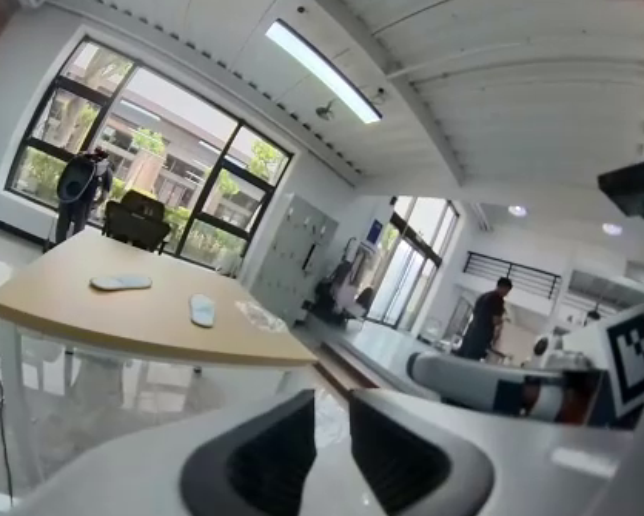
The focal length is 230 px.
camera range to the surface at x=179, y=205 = 285 cm
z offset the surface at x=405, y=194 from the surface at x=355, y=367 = 71 cm
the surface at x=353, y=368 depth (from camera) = 240 cm
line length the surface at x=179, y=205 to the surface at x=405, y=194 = 313 cm
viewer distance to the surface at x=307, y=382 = 198 cm
